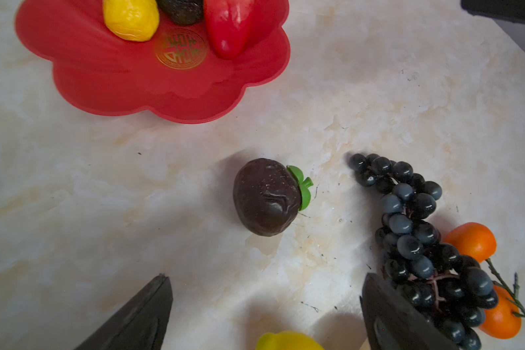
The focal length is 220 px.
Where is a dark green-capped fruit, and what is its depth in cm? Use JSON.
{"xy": [267, 197], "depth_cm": 16.9}
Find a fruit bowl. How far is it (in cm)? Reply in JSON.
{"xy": [97, 76], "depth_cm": 20.9}
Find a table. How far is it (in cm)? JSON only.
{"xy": [46, 197], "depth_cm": 19.2}
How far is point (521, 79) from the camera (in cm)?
36.7
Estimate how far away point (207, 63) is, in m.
0.27
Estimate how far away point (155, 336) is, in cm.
8.5
